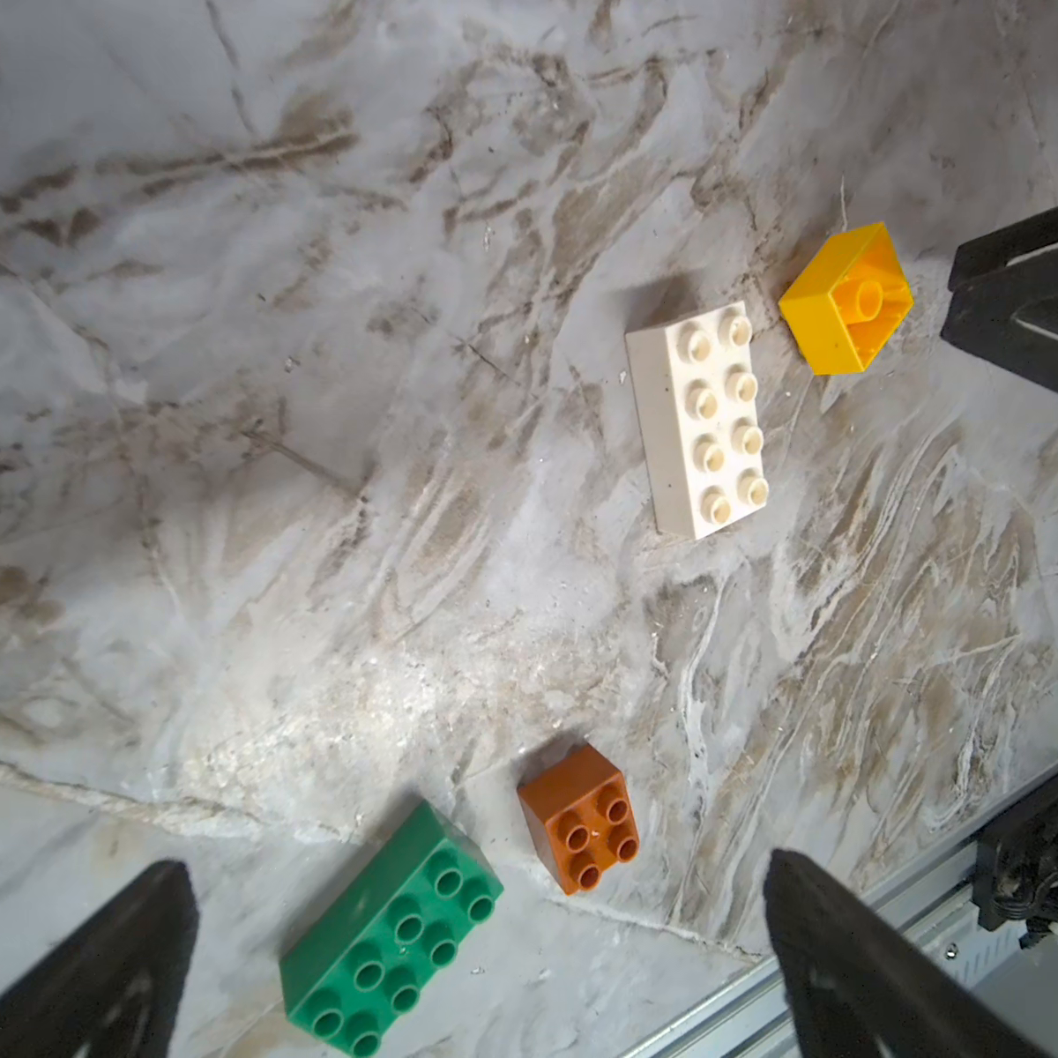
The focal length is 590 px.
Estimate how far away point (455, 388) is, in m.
0.177
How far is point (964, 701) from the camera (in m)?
0.325
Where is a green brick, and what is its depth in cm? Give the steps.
Position in the image: (380, 942)
Opposite edges: (340, 895), (432, 975)
Apparent size = sqrt((432 - 340)**2 + (975 - 895)**2) = 122 px
True size ~ 3.7 cm
Distance from the camera = focal length * true size / apparent size = 590 * 3.7 / 122 = 17.9 cm
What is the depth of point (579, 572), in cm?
20.7
